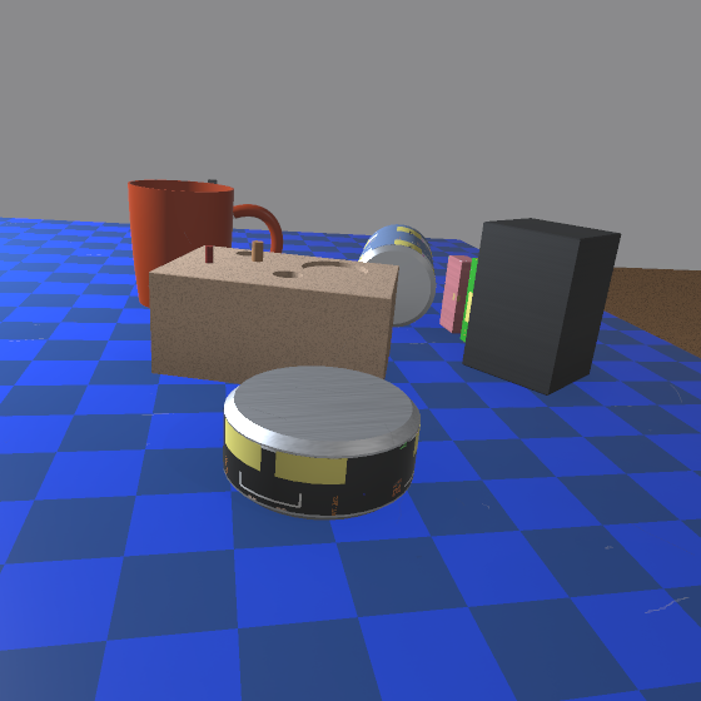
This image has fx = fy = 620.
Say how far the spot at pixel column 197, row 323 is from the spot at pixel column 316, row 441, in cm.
15.1 centimeters.
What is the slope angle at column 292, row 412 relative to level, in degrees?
0°.
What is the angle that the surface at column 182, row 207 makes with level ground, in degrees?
89°.
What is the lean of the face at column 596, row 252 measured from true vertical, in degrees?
0°.
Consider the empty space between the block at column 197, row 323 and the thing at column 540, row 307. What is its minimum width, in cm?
5.0 centimeters.
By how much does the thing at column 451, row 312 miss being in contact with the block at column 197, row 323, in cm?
7.2 centimeters.
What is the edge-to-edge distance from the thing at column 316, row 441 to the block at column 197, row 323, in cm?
4.0 centimeters.
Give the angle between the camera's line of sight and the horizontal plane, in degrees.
20°.
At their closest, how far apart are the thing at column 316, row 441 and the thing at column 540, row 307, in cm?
12.9 centimeters.
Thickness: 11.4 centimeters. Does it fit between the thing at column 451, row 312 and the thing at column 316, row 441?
Yes.
